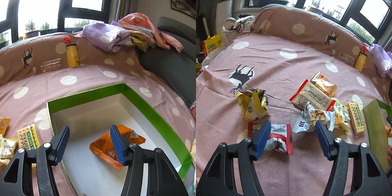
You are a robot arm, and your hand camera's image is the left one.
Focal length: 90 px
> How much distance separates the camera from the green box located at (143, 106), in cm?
~20.7 cm
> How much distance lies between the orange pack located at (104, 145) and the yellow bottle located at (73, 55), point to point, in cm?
~45.3 cm
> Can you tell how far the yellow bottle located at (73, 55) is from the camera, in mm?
~447 mm
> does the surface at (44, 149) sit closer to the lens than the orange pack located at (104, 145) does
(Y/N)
Y
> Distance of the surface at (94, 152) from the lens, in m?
~0.150 m
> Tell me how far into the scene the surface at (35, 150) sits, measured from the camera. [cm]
~6.0 cm
